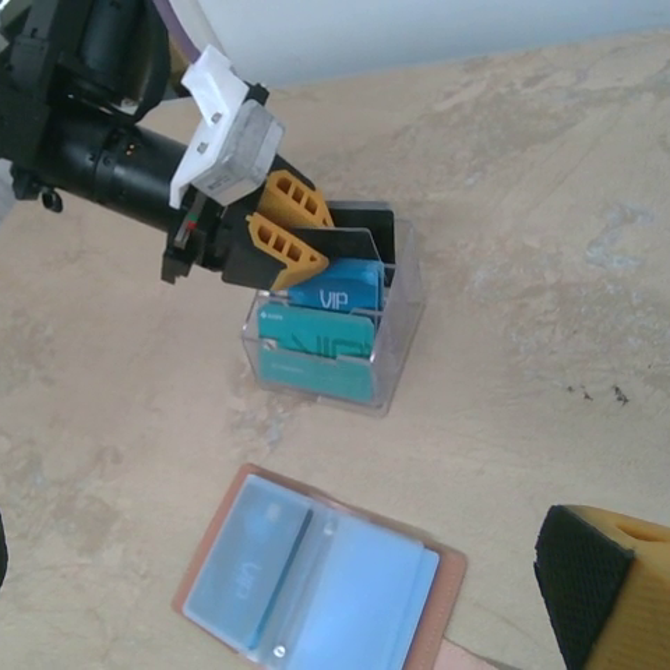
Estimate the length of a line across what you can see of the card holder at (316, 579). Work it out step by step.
Actual size ≈ 14.0 cm
Edge pixels: (205, 548), (418, 629)
Apparent size = √((418 - 205)² + (629 - 548)²) = 228 px
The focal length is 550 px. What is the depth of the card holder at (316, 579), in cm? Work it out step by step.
Distance from the camera = focal length · actual size / apparent size = 550 · 14.0 / 228 = 33.8 cm
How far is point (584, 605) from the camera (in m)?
0.081
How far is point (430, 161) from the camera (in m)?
0.472
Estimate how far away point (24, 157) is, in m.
0.296
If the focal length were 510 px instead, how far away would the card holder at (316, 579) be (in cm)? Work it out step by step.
Distance from the camera = focal length · actual size / apparent size = 510 · 14.0 / 228 = 31.3 cm
